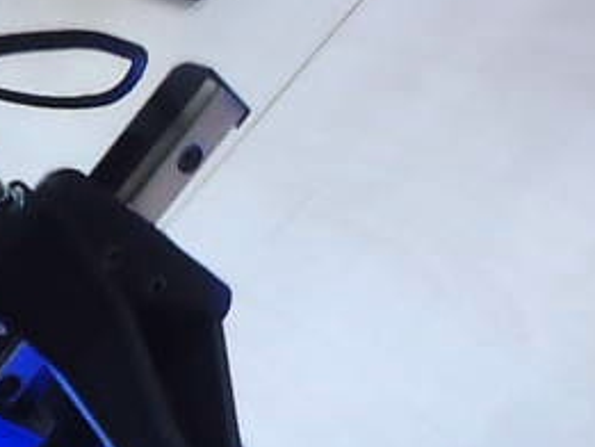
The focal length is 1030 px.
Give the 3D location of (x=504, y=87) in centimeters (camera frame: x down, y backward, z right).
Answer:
(-5.7, -46.8, 8.7)

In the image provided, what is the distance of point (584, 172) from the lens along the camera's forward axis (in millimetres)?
403

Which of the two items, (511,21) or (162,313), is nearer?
(162,313)

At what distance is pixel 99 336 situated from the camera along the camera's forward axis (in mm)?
176

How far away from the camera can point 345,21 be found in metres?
0.60

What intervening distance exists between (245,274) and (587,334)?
19.3cm

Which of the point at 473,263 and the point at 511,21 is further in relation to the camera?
the point at 511,21

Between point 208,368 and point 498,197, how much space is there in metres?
0.24

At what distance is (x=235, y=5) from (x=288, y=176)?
225mm

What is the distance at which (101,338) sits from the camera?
17.6 centimetres

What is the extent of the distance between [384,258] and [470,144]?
0.06 meters

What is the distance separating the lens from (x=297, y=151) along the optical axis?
1.789 ft

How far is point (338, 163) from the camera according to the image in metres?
0.51

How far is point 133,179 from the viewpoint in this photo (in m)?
0.21

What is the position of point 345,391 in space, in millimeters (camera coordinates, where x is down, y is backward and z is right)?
(65, -406, 19)

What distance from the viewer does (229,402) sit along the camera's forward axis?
0.638ft

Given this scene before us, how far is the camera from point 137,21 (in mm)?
832

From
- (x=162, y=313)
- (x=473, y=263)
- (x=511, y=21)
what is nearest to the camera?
(x=162, y=313)

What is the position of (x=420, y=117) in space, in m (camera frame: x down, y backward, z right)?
(-0.048, -0.493, 0.055)

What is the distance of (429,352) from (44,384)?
0.662 feet

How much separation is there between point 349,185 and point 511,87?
82 millimetres

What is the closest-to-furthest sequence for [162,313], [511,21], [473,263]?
[162,313] → [473,263] → [511,21]
